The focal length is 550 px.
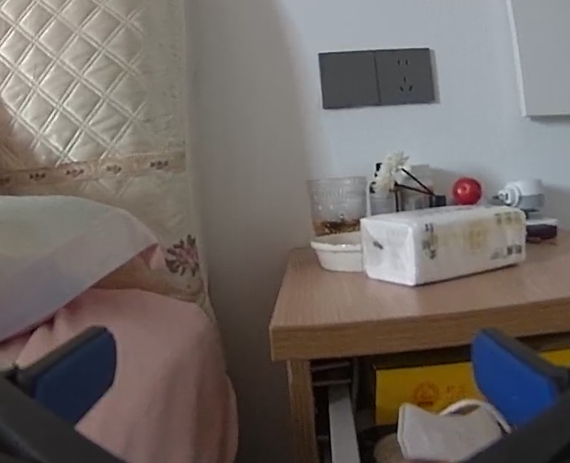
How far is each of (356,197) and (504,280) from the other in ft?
0.934

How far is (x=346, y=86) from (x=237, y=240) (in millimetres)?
284

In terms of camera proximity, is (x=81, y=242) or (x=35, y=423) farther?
(x=81, y=242)

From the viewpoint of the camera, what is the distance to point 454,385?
42.1 centimetres

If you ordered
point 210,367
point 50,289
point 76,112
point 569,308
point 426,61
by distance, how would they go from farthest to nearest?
point 426,61 > point 76,112 > point 210,367 > point 50,289 > point 569,308

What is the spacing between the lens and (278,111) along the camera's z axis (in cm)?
81.3

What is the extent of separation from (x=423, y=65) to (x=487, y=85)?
0.109 meters

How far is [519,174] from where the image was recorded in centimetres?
81.3

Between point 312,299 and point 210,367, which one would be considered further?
point 210,367

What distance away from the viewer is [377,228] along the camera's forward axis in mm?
500

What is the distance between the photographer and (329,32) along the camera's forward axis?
80.1cm

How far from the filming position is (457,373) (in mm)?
421

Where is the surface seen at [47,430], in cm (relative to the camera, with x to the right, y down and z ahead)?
(-3.5, 3.0, 7.2)

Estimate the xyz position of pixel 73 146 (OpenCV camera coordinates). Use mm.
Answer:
(-279, -110, 680)

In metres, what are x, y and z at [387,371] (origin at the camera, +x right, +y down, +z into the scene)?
(0.080, 0.111, 0.419)

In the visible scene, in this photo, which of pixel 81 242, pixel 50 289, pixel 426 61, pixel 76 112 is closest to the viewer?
pixel 50 289

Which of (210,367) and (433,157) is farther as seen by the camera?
(433,157)

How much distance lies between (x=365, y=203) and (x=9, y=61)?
53.3 centimetres

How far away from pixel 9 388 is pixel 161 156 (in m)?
0.634

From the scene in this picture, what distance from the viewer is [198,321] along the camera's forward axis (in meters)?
0.612

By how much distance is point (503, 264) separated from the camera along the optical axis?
1.611 ft

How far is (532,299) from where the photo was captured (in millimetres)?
369
